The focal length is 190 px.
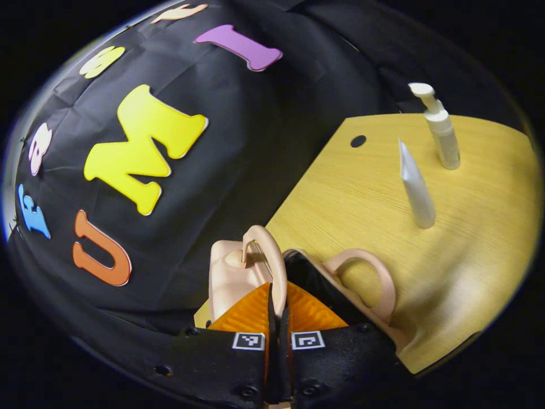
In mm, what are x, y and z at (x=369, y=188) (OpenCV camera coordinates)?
(211, -41, 350)

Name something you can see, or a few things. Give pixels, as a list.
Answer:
- wooden counter [462,238]
- part-open suitcase [235,272]

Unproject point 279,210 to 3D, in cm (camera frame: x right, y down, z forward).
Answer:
(2.0, 2.1, 55.9)

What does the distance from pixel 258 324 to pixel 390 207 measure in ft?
1.05

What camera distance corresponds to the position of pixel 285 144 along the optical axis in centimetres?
49.3

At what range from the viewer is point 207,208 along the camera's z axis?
480mm

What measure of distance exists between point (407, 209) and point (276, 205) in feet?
1.22

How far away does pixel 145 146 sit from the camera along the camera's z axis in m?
0.37

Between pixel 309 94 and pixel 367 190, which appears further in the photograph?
pixel 309 94

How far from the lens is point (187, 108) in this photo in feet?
1.23

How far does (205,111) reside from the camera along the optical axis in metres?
0.39

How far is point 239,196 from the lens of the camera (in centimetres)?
50.0

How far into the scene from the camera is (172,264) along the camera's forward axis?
0.49 meters

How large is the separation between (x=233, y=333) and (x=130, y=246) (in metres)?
0.58

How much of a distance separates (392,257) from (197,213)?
18.77 inches

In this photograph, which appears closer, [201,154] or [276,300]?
[276,300]

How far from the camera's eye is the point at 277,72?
1.318ft

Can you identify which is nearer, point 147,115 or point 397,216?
point 397,216
